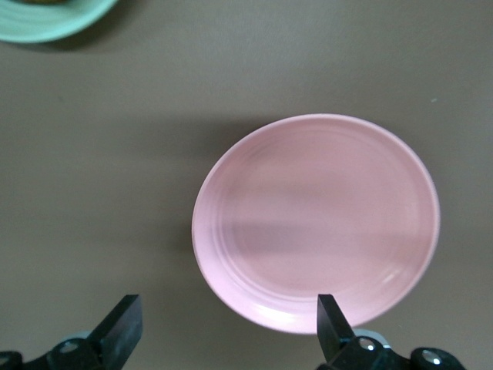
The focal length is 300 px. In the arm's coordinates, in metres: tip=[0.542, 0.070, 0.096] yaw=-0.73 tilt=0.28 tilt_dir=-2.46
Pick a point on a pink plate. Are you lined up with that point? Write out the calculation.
Pink plate: pixel (319, 204)
Spot straight below the gripper: (242, 217)
Offset right in the image: about 0.066 m
Offset up in the image: about 0.010 m
Image right, in the arm's axes = (cos(yaw), sin(yaw)) = (cos(-0.73), sin(-0.73)) = (0.745, -0.667)
Image up, in the arm's axes = (-sin(yaw), cos(yaw)) = (0.667, 0.745)
Move = offset right * image right + offset up * image up = 0.066 * (0.745, -0.667) + 0.010 * (0.667, 0.745) = (0.056, -0.037) m
Target = tip + move = (0.542, 0.070) + (0.056, -0.037) = (0.598, 0.033) m
Distance to move = sqrt(0.056^2 + (-0.037)^2) = 0.067 m
Lined up (within 0.02 m)? 0.067 >= 0.02, so no
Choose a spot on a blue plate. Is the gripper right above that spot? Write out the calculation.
Blue plate: pixel (26, 23)
Spot straight below the gripper: (242, 217)
Offset right in the image: about -0.146 m
Offset up in the image: about 0.154 m
Image right, in the arm's axes = (cos(yaw), sin(yaw)) = (cos(-0.73), sin(-0.73)) = (0.745, -0.667)
Image up, in the arm's axes = (-sin(yaw), cos(yaw)) = (0.667, 0.745)
Move = offset right * image right + offset up * image up = -0.146 * (0.745, -0.667) + 0.154 * (0.667, 0.745) = (-0.006, 0.212) m
Target = tip + move = (0.542, 0.070) + (-0.006, 0.212) = (0.536, 0.282) m
Distance to move = sqrt((-0.006)^2 + 0.212^2) = 0.212 m
Lined up (within 0.02 m)? 0.212 >= 0.02, so no
